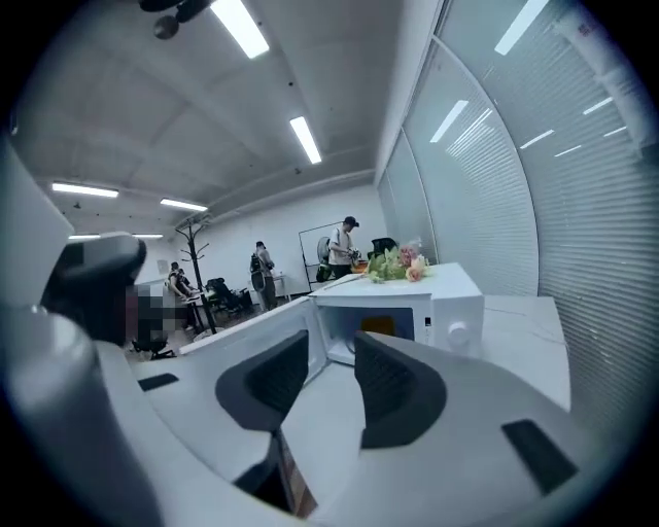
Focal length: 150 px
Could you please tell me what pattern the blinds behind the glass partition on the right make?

Thin horizontal stripes

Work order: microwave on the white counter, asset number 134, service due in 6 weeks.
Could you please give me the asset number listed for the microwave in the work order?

134

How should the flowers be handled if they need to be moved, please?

Lift them gently by the stems so the petals aren't crushed.

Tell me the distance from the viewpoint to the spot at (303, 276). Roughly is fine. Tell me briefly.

Seen from the camera, the spot at (303, 276) lies at a depth of 4.8 m.

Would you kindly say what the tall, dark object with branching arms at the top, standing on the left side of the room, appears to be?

A coat rack

